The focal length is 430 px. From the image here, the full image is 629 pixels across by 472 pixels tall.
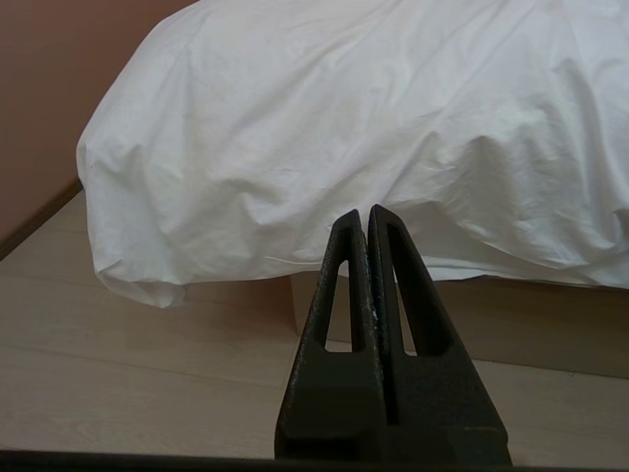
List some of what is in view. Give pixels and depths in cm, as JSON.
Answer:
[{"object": "pale wood floor", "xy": [71, 366], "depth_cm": 92.1}]

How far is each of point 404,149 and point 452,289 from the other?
36.1 cm

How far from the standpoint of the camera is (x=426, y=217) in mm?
510

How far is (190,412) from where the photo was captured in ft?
2.696

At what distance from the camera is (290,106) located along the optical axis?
1.736 ft

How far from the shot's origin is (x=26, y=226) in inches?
50.23

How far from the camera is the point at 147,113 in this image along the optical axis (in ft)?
1.815

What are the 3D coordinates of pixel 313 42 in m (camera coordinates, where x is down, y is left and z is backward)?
(-0.247, 0.001, -0.551)

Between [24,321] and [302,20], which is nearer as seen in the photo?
[302,20]

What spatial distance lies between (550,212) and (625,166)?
8.7 cm

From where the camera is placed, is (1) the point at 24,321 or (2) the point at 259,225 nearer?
(2) the point at 259,225

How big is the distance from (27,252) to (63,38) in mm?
670

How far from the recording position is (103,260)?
56.0cm

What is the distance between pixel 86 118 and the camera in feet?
4.821

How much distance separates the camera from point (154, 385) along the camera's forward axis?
87.0 cm

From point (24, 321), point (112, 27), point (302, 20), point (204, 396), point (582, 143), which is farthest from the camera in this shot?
point (112, 27)

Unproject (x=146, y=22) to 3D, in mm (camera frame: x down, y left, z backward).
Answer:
(-847, 665, -1728)

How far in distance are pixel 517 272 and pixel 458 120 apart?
0.744ft
